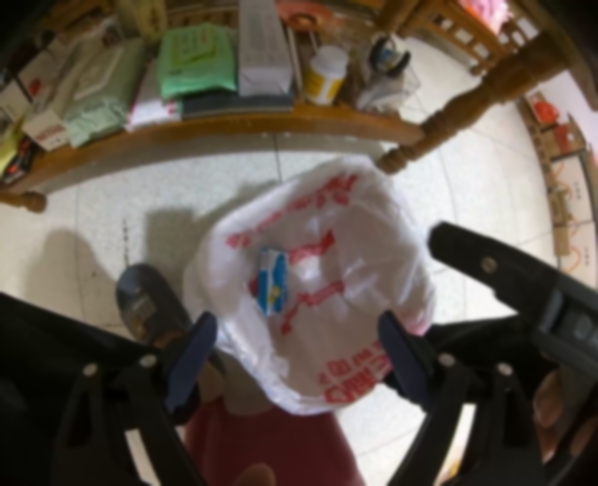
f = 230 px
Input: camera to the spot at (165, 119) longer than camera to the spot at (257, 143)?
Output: nope
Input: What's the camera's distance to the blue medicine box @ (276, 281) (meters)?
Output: about 0.380 m
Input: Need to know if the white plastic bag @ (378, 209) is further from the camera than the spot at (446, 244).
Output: yep
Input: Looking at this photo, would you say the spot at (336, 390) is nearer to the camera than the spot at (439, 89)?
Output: yep
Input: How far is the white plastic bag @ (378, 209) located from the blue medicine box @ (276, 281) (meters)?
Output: about 0.207 m
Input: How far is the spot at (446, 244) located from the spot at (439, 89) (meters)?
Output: about 0.965 m
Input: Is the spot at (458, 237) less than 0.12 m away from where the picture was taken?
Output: yep
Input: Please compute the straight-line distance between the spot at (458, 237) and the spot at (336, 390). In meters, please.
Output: about 0.206 m
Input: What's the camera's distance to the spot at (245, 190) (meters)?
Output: about 0.429 m
